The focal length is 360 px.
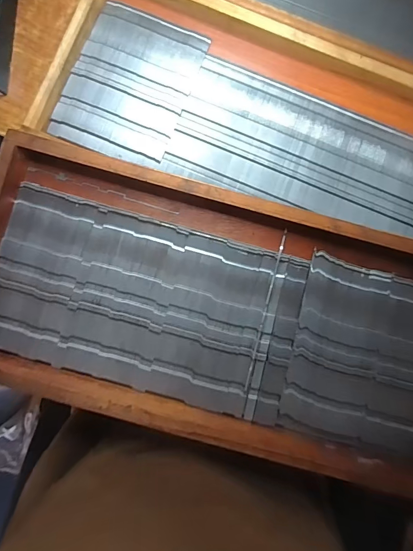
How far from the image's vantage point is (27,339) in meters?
0.330

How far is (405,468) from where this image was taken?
350 mm

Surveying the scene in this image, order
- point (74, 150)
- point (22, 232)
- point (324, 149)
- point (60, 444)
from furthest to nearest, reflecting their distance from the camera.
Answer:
point (60, 444) → point (324, 149) → point (22, 232) → point (74, 150)

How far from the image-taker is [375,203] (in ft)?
1.153

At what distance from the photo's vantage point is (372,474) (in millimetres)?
341

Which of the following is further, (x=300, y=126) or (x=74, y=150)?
(x=300, y=126)

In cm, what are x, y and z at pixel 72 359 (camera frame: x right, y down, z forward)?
(-11.4, 6.2, 33.5)

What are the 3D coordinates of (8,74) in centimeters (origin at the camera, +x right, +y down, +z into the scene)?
(-20.7, -20.9, 32.7)

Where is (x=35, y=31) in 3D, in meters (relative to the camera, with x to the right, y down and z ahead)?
(-0.181, -0.255, 0.318)

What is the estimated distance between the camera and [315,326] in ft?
1.091

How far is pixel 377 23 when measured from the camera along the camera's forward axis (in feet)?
1.053

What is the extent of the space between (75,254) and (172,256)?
84 millimetres

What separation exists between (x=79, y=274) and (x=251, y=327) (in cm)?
15.4

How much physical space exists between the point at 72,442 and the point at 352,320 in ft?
0.955

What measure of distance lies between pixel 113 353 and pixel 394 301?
0.247m

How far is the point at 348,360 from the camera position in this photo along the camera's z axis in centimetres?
33.7

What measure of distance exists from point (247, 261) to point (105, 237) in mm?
126

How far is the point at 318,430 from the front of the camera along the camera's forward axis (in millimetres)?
351

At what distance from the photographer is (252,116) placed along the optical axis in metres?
0.335

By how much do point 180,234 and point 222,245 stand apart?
0.038 m

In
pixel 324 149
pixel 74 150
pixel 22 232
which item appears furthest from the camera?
pixel 324 149

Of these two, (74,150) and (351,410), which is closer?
(74,150)

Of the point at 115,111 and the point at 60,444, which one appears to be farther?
the point at 60,444
